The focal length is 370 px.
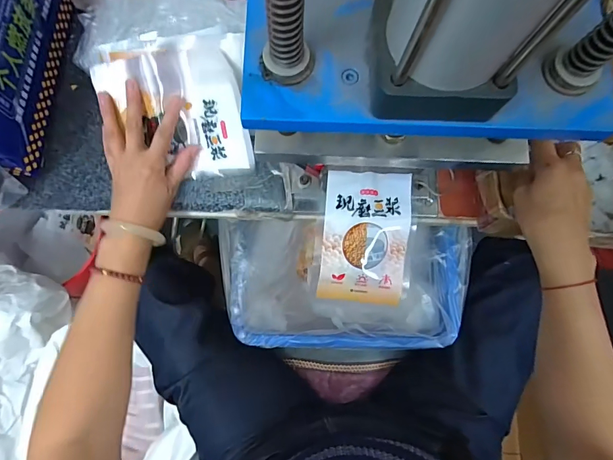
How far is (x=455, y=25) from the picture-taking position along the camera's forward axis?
174mm

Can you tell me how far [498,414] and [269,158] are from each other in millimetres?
489

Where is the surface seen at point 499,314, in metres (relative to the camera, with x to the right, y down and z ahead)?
(0.304, 0.133, 0.592)

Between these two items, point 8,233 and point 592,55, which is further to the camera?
point 8,233

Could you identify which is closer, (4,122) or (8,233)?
(4,122)

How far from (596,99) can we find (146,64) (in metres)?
0.421

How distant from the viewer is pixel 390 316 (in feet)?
2.110

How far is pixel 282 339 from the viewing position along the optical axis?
563mm

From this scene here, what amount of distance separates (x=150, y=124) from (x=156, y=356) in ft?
1.222

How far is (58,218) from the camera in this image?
87.1cm

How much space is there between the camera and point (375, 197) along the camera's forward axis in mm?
405

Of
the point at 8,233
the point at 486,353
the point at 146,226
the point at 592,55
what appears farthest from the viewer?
the point at 8,233

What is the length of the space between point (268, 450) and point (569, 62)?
0.503 meters

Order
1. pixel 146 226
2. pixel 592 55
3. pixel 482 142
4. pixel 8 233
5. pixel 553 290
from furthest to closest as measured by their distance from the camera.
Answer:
pixel 8 233
pixel 146 226
pixel 553 290
pixel 482 142
pixel 592 55

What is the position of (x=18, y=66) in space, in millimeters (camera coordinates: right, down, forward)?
(-320, -182, 398)

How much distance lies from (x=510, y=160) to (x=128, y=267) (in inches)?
15.24

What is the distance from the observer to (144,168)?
1.355 feet

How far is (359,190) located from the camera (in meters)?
0.407

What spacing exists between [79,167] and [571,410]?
0.603 metres

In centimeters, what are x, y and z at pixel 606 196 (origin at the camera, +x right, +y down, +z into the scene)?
(36.5, -4.0, 46.3)

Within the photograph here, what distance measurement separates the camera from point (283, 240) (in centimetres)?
65.9

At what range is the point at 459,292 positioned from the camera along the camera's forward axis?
0.584 meters
